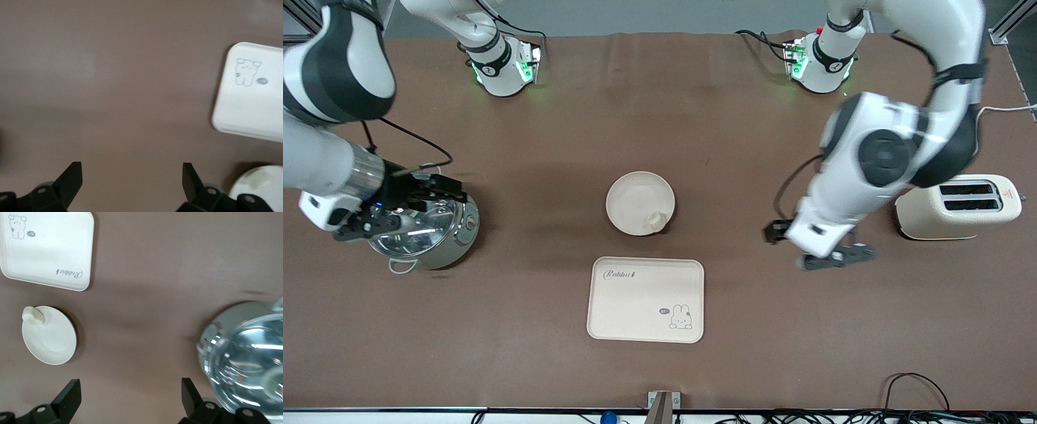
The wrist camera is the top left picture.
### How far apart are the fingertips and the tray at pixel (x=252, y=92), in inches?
15.6 inches.

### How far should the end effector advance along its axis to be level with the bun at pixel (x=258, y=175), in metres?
0.270 metres.

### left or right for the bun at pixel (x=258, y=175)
Right.

